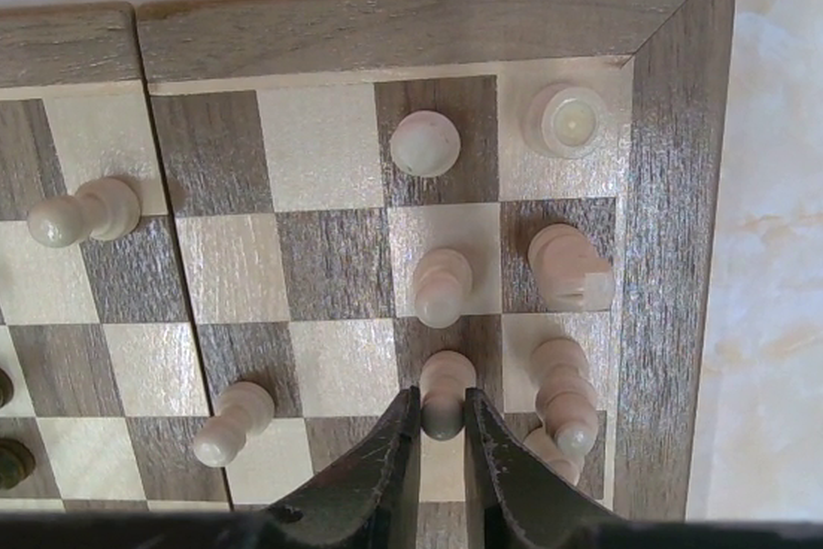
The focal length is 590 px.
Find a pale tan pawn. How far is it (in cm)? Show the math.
Position in the image: (103, 212)
Opposite edges: (27, 221), (139, 204)
Apparent span = sqrt((139 - 27)^2 + (221 - 204)^2) = 113 px
Real span ≈ 2.8 cm
Distance from the camera = focal length * real span / apparent span = 590 * 2.8 / 113 = 14.6 cm
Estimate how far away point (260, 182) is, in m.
0.153
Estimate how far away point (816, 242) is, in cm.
17.5
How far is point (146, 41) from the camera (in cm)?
14.3
